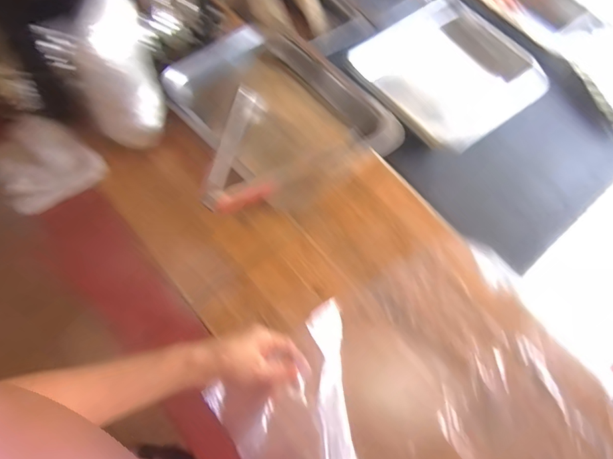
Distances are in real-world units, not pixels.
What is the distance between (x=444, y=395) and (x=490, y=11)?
93.2 cm

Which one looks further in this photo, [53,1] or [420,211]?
[420,211]

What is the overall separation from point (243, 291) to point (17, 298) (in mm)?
1282

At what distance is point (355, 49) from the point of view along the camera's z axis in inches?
38.29

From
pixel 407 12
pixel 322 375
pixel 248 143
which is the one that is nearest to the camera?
pixel 322 375

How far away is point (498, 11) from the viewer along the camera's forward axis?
3.598 feet

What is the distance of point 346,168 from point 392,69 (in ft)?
1.279

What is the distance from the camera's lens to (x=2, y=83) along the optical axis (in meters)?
0.723

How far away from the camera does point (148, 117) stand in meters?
0.689

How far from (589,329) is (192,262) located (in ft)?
5.164

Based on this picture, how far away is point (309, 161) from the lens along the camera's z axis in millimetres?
700

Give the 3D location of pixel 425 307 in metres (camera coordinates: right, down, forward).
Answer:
(0.178, 0.116, 0.673)

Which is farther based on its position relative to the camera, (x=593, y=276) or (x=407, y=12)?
(x=593, y=276)

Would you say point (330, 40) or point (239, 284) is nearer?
point (239, 284)

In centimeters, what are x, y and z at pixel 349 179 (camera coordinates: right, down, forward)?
(6.9, -7.9, 71.7)

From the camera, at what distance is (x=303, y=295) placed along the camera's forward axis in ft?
2.180

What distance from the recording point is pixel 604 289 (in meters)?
1.651

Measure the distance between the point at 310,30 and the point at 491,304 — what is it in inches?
29.37

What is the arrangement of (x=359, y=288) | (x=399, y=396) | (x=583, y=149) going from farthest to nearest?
(x=583, y=149) → (x=359, y=288) → (x=399, y=396)

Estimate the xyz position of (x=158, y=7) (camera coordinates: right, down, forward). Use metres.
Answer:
(-0.264, -0.397, 0.830)

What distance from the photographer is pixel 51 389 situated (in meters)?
0.423

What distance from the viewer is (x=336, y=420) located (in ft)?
1.771

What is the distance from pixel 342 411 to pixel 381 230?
0.929 ft
